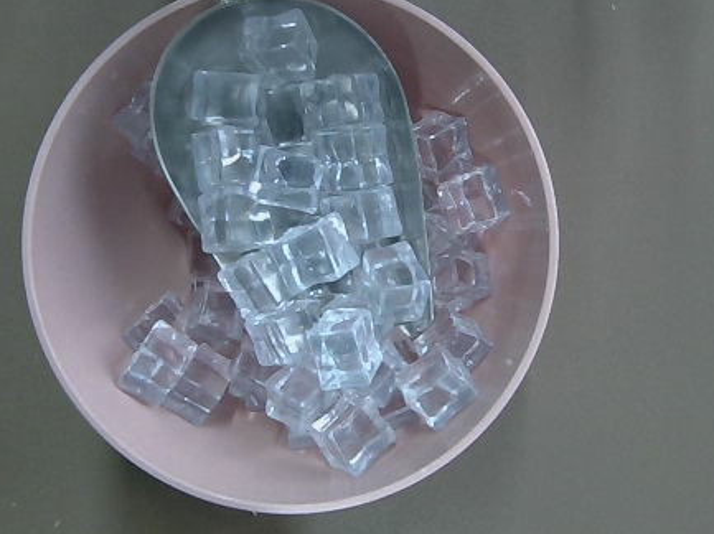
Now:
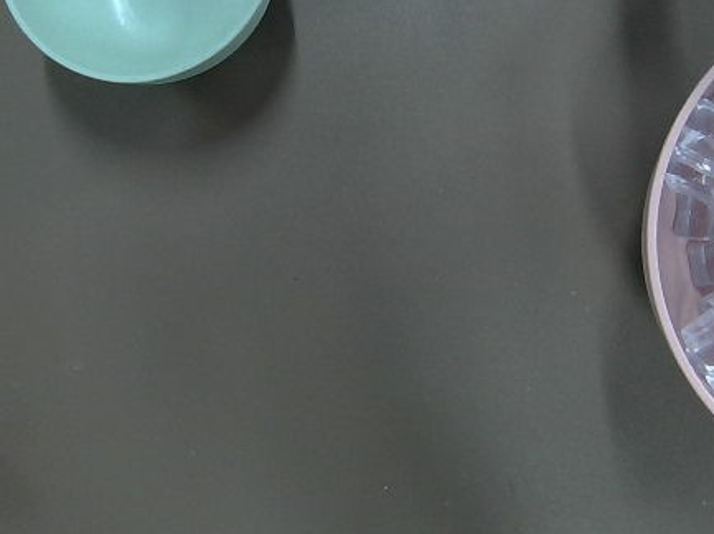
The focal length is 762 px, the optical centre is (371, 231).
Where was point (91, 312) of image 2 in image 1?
out of view
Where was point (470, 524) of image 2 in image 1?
out of view
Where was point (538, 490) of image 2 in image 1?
[32, 458]
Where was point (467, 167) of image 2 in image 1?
[5, 129]
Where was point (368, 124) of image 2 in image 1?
out of view
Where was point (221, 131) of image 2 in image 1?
out of view
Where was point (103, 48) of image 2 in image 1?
out of view
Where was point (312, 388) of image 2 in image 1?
out of view
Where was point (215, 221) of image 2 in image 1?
out of view
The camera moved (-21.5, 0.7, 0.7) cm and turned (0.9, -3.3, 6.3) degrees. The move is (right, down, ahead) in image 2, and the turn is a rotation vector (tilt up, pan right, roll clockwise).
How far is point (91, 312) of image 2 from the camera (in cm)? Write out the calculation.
Same point in image 1: out of view, so can't triangulate
Estimated depth ≈ 40.2 cm
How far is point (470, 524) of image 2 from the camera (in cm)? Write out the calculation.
Same point in image 1: out of view, so can't triangulate
Estimated depth ≈ 38.0 cm
